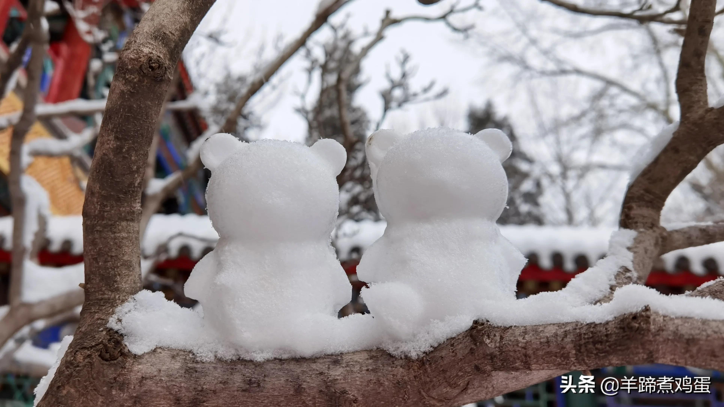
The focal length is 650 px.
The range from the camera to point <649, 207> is 40.0 centimeters.
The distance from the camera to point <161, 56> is 32.3 centimeters.
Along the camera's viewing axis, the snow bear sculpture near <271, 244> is 31.9 centimeters out.
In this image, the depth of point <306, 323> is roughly 30.2 centimeters.
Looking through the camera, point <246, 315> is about 30.4 centimeters away.
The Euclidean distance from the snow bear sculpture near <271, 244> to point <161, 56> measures 10.8 centimeters.
